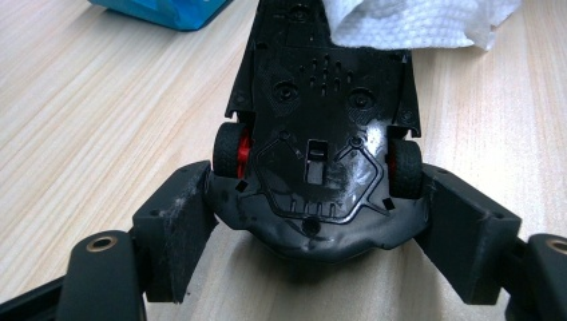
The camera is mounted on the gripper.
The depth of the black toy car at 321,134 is 8.3 centimetres.
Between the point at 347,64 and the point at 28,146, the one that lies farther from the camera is the point at 28,146.
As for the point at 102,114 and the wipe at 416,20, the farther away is the point at 102,114.
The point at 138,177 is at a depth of 13.9 centimetres.
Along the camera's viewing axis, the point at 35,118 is 17.9 centimetres out.
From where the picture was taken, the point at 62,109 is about 17.9 centimetres away.
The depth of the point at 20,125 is 17.7 centimetres.
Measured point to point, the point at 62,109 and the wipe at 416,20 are 20.1 centimetres apart.
